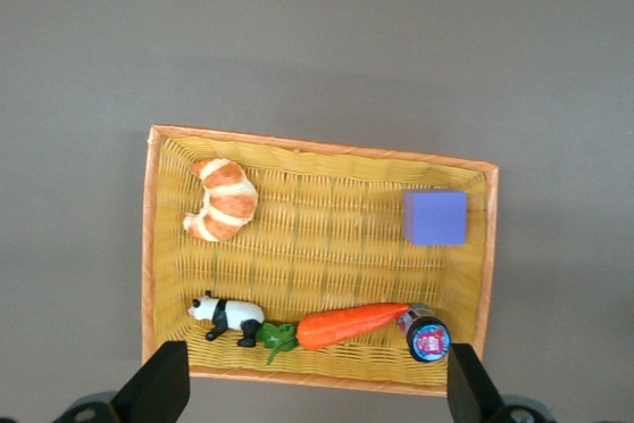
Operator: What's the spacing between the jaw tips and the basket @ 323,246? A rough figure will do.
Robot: 0.40 meters
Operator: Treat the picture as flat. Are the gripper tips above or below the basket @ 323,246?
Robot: below
